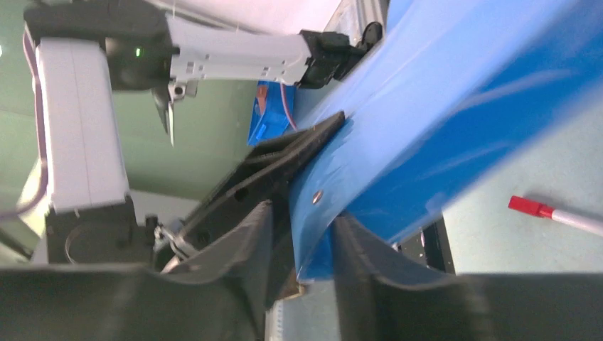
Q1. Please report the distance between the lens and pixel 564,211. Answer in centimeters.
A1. 24.1 centimeters

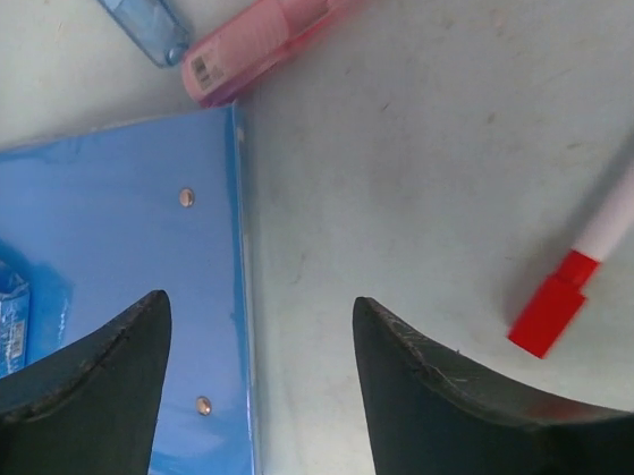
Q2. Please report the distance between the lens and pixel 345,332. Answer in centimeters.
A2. 19.4 centimeters

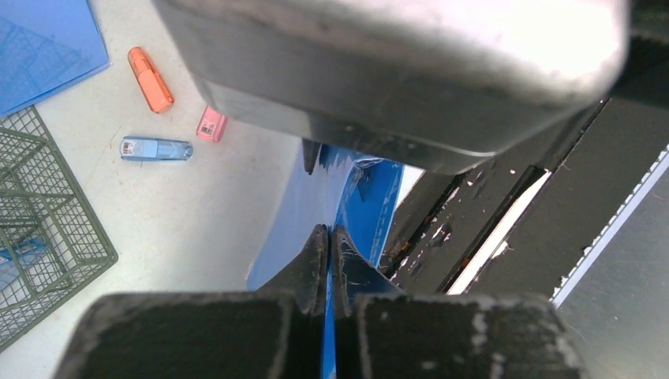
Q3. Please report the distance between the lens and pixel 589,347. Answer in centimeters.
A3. 28.5 centimeters

